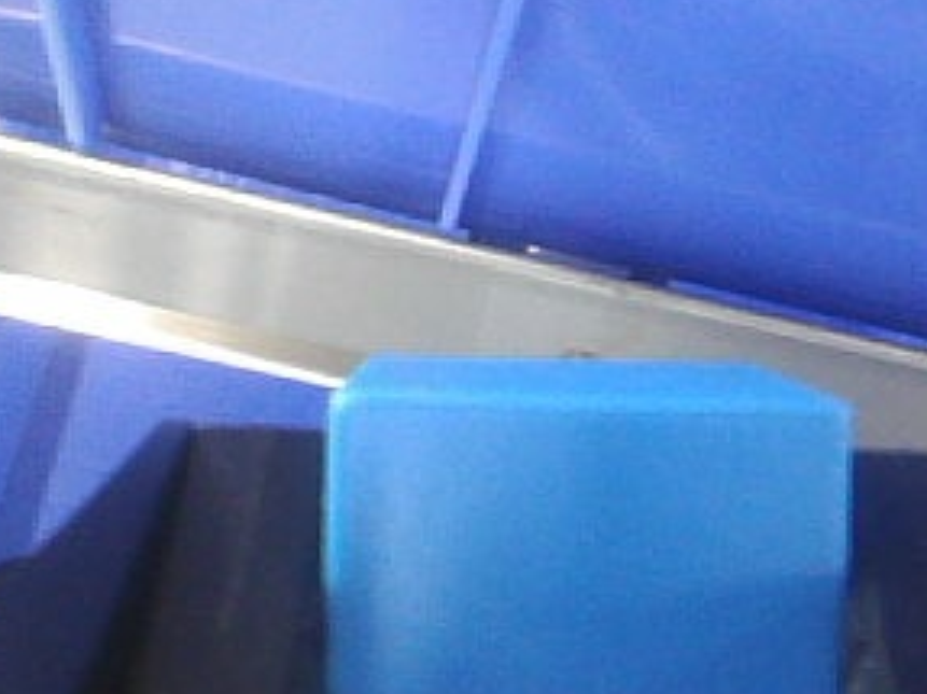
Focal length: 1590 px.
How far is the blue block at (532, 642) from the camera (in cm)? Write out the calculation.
Physical size ≈ 3.2 cm
Edges: (332, 639), (839, 647)
Size in the image = √((839 - 332)² + (647 - 639)²) = 507 px
Depth = focal length × physical size / size in the image = 1590 × 3.2 / 507 = 10.0 cm
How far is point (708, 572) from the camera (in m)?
0.100
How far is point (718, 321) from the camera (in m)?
0.288
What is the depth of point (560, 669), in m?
0.100
